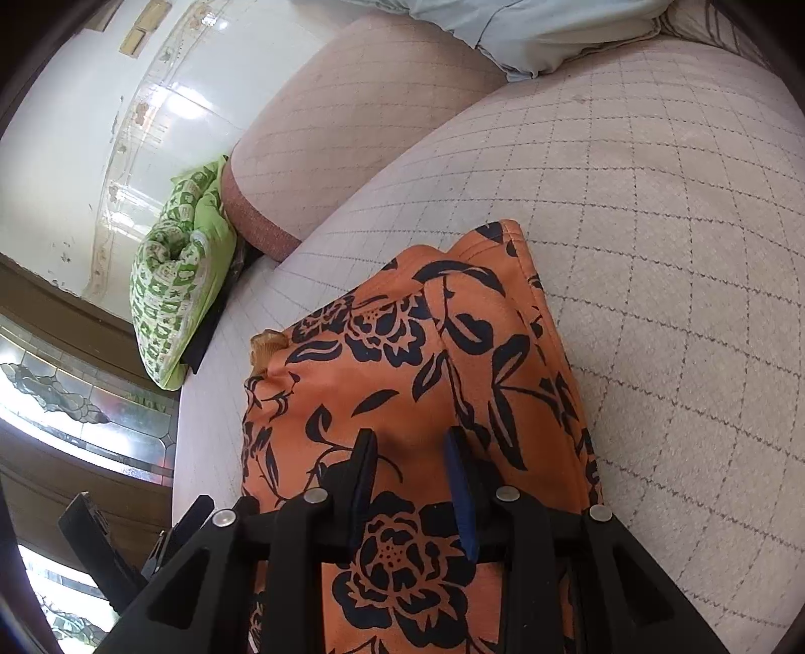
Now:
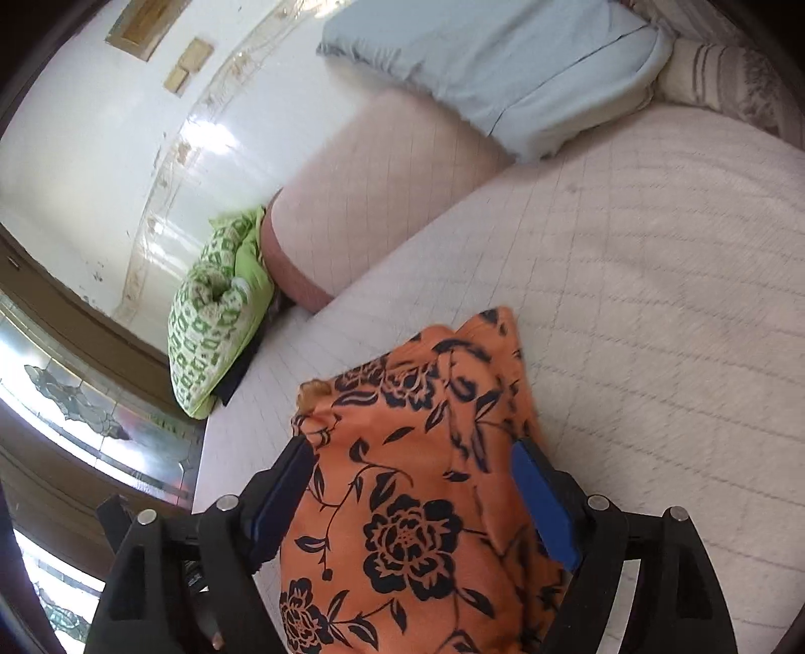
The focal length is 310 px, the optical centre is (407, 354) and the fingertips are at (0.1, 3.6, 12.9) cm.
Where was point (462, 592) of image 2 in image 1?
[478, 643]
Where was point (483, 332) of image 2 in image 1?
[485, 252]
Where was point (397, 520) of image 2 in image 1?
[377, 529]
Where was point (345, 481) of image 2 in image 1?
[303, 468]
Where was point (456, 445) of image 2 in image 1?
[467, 423]
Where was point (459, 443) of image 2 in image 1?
[471, 420]
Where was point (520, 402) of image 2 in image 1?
[547, 348]
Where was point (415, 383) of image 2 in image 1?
[394, 325]
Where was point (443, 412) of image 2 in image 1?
[439, 369]
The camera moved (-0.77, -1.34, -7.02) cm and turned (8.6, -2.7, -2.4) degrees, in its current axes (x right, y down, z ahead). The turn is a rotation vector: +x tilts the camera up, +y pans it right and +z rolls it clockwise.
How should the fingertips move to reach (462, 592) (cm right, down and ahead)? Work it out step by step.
In image 1: (478, 643)
Lens distortion: too large to triangulate
Estimated depth ≈ 12.1 cm
Right of the camera ≈ 2.8 cm
Down from the camera ≈ 12.1 cm
From the fingertips = (right, down, depth) - fingertips = (2.8, 12.1, 12.1) - (0.1, 3.6, 12.9) = (2.7, 8.5, -0.8) cm
Between the fingers? no
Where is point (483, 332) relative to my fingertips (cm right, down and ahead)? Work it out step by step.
In image 1: (485, 252)
Lens distortion: too large to triangulate
Estimated depth ≈ 24.1 cm
Right of the camera = (x - centre x) * depth / focal length = (483 - 407) * 24.1 / 310 = 5.9 cm
Down from the camera = (y - centre y) * depth / focal length = (332 - 354) * 24.1 / 310 = -1.7 cm
From the fingertips = (right, down, depth) - fingertips = (5.9, -1.7, 24.1) - (0.1, 3.6, 12.9) = (5.8, -5.3, 11.2) cm
Between the fingers? no
